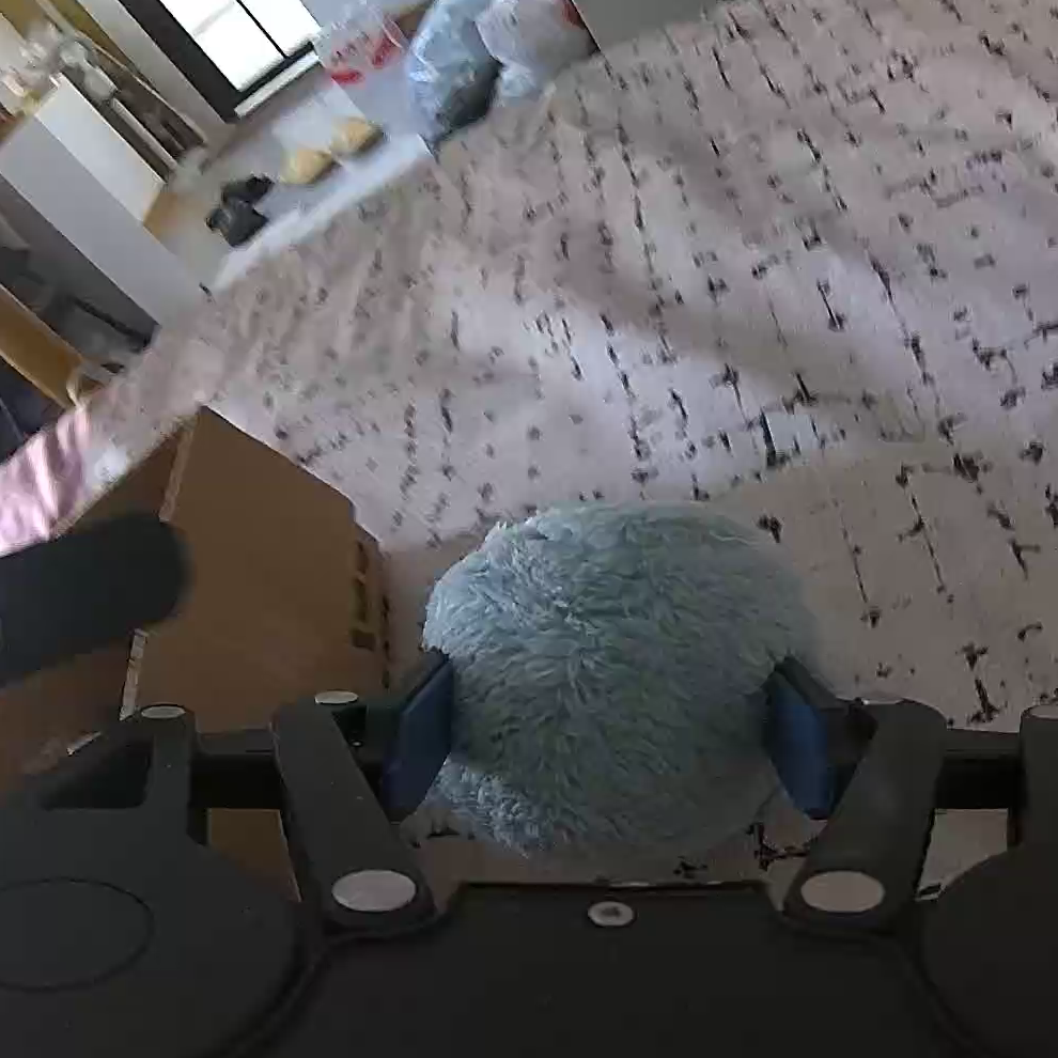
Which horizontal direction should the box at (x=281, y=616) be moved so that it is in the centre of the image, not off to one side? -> right
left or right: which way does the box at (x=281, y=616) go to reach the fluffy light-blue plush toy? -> right
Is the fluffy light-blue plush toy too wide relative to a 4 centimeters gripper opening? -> yes
